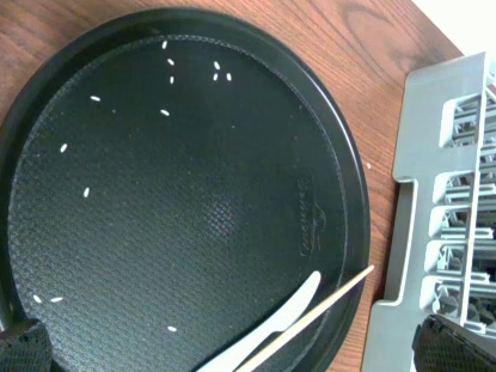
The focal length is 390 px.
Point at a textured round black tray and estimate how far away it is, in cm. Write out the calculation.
Position in the image: (173, 195)
Edges: (0, 327), (315, 77)
Size in pixels = √((315 − 0)² + (327 − 77)²) = 402 px
Physical size ≈ 34.1 cm
Depth = focal length × physical size / size in pixels = 390 × 34.1 / 402 = 33.1 cm
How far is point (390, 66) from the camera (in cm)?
50.6
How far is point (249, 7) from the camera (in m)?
0.382
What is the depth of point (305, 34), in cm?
42.2
